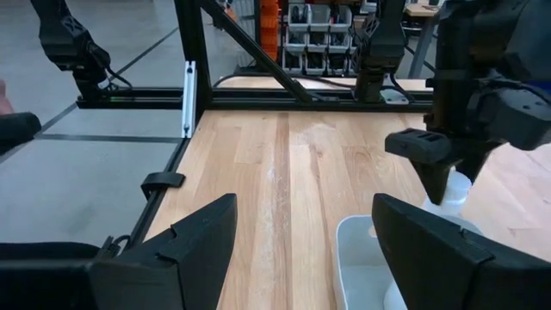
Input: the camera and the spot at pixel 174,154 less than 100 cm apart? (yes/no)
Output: yes
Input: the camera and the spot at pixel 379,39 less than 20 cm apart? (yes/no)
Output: no
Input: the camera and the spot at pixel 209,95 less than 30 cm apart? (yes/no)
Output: no
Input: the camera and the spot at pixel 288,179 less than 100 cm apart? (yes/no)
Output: yes
